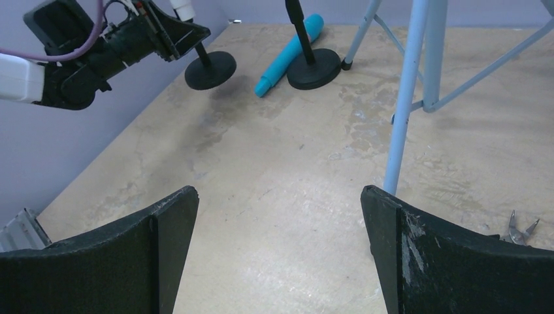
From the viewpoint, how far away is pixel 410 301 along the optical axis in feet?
0.31

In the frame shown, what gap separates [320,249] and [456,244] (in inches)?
11.63

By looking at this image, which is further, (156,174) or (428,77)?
(156,174)

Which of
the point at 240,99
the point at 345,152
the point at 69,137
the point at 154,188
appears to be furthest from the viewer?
the point at 69,137

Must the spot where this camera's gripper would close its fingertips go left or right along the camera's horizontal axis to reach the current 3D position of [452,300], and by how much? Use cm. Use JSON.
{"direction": "right", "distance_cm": 4.5}

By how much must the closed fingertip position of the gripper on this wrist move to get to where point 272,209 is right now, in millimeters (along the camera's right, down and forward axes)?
(-12, 54, 263)

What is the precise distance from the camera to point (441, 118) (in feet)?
1.32

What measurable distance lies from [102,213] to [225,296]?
33.2 cm

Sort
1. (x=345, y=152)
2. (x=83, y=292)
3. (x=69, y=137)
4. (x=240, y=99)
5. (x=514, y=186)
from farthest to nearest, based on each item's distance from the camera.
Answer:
(x=69, y=137) → (x=240, y=99) → (x=345, y=152) → (x=514, y=186) → (x=83, y=292)

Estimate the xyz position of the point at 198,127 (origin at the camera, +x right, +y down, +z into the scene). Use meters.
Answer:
(-0.176, -0.070, 0.593)

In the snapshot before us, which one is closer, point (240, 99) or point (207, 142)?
point (207, 142)

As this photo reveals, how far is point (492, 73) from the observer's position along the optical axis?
417 mm

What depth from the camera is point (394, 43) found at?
0.53 m

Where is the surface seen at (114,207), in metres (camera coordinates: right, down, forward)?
(-0.321, 0.087, 0.538)

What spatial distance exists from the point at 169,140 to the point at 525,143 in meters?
0.60

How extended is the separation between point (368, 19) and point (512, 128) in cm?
23.4

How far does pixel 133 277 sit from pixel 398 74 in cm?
50.2

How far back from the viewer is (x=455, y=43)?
480mm

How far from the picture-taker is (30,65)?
35.3 centimetres

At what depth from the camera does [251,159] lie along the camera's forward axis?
1.595 ft

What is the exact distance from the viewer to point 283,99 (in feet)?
1.80

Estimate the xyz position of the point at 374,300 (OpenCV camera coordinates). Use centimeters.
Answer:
(9.8, 14.8, 30.1)

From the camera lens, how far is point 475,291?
63mm

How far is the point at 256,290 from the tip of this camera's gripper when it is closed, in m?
0.25

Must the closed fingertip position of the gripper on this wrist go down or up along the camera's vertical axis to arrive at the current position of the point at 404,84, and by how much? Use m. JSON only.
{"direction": "up", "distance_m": 0.083}

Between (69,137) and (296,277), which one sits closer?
(296,277)

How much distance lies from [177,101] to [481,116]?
2.012 ft
